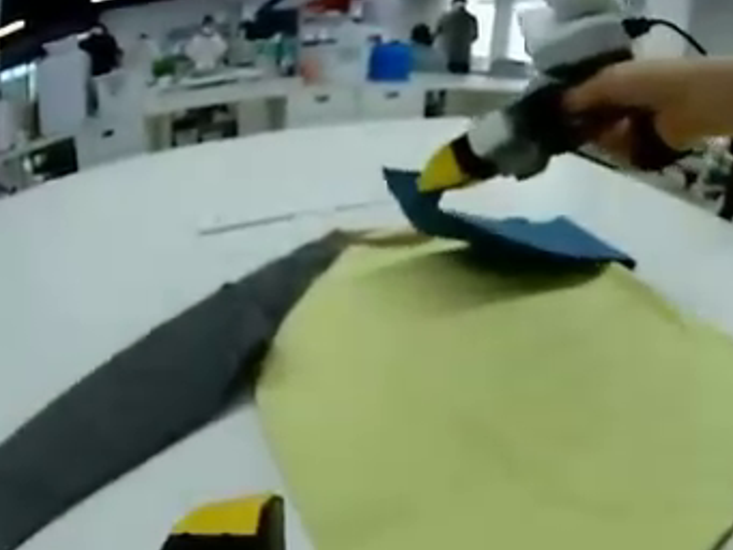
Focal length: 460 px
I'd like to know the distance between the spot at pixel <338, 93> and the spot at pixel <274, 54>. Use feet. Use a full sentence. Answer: The distance of the spot at pixel <338, 93> from the spot at pixel <274, 54> is about 11.2 ft.
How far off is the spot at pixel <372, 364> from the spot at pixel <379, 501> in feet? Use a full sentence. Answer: Going straight from the spot at pixel <379, 501> to the spot at pixel <372, 364> covers 0.4 ft.
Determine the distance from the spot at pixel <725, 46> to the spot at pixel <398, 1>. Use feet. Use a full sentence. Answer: distance from the spot at pixel <725, 46> to the spot at pixel <398, 1> is roughly 13.9 ft
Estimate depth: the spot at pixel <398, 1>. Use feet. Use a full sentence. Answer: The camera sees the spot at pixel <398, 1> at a depth of 18.3 ft.
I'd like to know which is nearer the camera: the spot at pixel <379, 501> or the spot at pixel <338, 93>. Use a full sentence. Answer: Comparing the spot at pixel <379, 501> with the spot at pixel <338, 93>, the nearer to the camera is the spot at pixel <379, 501>.
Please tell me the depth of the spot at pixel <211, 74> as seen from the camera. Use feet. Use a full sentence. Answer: In camera coordinates, the spot at pixel <211, 74> has a depth of 16.2 ft.
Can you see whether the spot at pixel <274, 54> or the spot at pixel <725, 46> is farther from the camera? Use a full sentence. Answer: Ranking the spot at pixel <274, 54> and the spot at pixel <725, 46> by depth, the farther comes out as the spot at pixel <274, 54>.
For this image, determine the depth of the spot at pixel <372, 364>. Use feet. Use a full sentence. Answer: The picture puts the spot at pixel <372, 364> at a depth of 1.0 ft.
